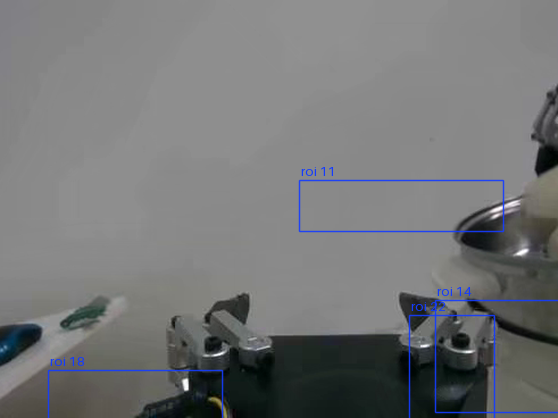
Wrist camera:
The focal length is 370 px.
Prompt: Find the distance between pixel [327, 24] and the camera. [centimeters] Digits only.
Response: 62.2

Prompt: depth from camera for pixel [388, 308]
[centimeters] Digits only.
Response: 67.9

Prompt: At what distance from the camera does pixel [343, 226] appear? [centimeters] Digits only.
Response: 66.5

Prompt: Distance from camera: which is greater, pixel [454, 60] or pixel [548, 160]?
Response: pixel [454, 60]

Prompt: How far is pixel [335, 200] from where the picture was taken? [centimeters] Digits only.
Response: 65.9

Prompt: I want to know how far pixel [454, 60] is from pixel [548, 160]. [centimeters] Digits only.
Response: 31.6

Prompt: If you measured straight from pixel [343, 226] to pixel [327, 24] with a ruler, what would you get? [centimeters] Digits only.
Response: 34.5

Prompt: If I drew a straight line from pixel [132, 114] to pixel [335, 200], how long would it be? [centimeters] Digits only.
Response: 38.3

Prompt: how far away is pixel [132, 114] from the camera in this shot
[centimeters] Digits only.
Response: 66.2

